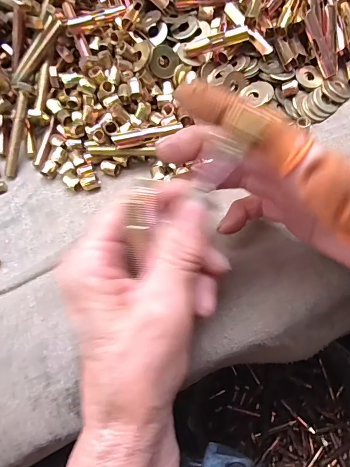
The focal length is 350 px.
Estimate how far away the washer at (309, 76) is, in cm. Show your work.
Endpoints: (302, 66), (314, 88)
Real size ≈ 1.9 cm
Size in pixels = √((314 - 302)² + (88 - 66)²) = 25 px
Depth = focal length · real size / size in pixels = 350 · 1.9 / 25 = 26.6 cm
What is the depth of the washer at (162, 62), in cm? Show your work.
Endpoints: (164, 44), (164, 79)
Real size ≈ 2.5 cm
Size in pixels = 79 - 44 = 35 px
Depth = focal length · real size / size in pixels = 350 · 2.5 / 35 = 25.0 cm
